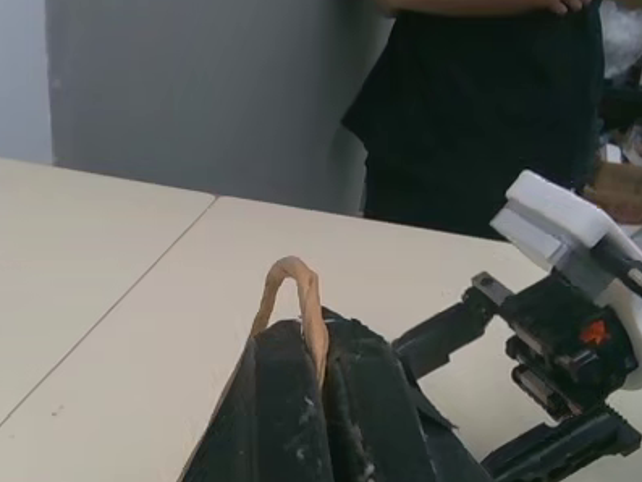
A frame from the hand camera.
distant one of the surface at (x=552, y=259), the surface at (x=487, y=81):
The surface at (x=487, y=81).
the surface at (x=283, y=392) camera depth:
2.7 inches.
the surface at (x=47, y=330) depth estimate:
16.0 inches.
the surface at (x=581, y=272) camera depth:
10.1 inches.
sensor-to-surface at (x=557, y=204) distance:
10.0 inches.
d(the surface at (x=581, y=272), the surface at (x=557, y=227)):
0.8 inches.
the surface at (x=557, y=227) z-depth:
9.9 inches.
